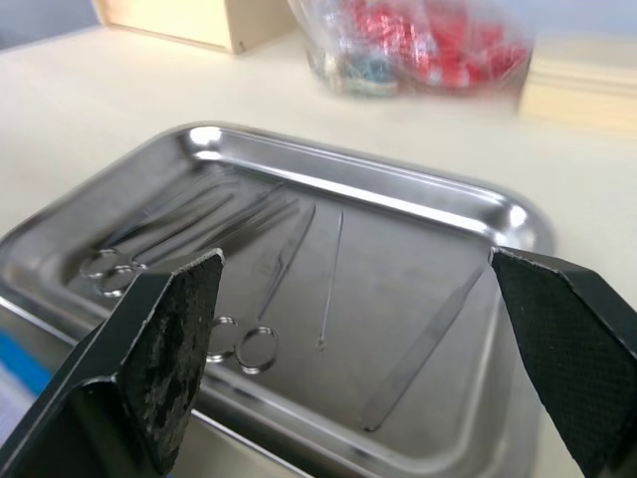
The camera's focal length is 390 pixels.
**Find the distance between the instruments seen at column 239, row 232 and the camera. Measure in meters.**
0.270

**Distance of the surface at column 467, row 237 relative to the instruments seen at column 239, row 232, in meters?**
0.155

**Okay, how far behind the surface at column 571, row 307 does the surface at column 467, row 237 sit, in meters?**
0.194

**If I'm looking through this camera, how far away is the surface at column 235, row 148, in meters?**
0.324

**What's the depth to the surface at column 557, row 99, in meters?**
0.364

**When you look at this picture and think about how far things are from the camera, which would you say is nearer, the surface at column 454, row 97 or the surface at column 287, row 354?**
surface at column 287, row 354

